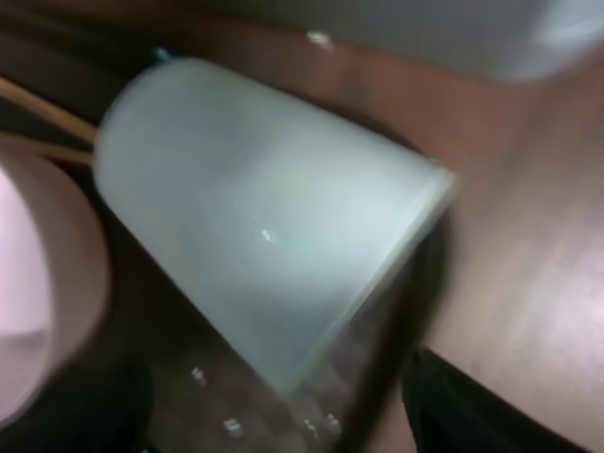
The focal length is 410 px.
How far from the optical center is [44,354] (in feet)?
0.418

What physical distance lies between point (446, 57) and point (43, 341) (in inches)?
8.22

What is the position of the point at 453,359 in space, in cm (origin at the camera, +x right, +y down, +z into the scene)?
(5.3, 4.7, 14.7)

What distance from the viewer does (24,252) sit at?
0.603 ft

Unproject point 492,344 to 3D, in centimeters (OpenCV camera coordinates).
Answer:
(6.5, 4.0, 14.4)

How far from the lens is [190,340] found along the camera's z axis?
17.2 cm

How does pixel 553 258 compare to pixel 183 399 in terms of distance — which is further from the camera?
pixel 183 399

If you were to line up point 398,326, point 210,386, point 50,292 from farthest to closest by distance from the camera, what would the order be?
point 210,386 → point 398,326 → point 50,292

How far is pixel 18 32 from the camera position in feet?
0.569

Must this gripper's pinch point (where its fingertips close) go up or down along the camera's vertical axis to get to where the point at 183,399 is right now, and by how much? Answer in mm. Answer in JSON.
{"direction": "down", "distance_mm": 42}

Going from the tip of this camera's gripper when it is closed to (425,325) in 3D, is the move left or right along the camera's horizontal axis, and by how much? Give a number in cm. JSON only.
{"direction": "right", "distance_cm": 5.2}

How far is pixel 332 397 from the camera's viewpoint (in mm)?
160

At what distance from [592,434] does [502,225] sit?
0.075 meters

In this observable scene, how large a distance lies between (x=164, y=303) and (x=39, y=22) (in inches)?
5.34

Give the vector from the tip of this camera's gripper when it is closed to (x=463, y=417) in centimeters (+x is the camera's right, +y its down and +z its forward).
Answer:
(3.5, -0.2, -2.5)

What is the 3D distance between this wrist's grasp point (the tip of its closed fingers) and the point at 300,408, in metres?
0.079

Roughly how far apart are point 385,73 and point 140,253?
12.1 cm

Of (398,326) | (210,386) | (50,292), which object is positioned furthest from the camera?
(210,386)

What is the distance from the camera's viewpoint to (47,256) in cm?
12.6

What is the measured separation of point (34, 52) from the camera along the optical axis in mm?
173

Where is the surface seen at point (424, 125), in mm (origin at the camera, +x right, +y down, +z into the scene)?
(41, -34, 140)

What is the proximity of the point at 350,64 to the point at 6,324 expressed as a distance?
0.196m

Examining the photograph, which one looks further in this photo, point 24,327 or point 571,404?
point 24,327

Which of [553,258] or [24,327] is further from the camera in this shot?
[24,327]

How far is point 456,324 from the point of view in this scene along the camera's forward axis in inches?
5.72

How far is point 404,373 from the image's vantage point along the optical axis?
15.2cm

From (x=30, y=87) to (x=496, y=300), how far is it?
0.210 metres
